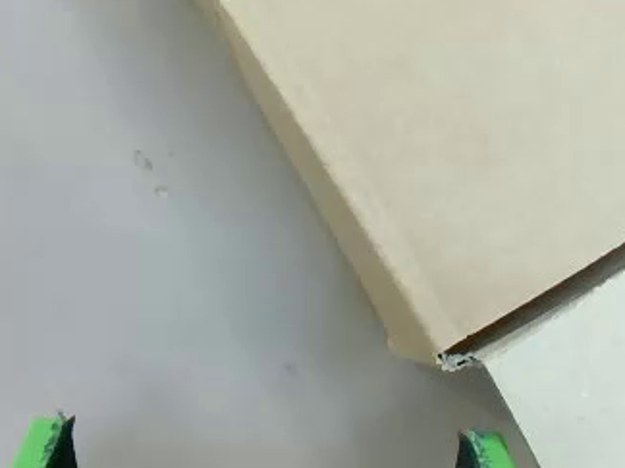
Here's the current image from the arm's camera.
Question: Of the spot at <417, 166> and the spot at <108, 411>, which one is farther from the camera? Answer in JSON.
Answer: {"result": "spot at <108, 411>"}

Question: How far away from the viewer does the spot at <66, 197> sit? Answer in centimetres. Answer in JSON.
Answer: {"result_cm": 24.8}

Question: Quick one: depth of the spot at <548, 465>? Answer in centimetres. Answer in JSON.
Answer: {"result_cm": 12.6}

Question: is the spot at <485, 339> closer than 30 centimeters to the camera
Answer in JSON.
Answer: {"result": true}

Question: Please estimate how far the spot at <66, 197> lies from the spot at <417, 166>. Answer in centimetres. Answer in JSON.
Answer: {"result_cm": 15.7}

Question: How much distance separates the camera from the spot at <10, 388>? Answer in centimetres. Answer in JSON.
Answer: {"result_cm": 23.7}

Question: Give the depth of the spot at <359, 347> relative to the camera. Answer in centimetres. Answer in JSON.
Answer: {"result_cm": 23.7}

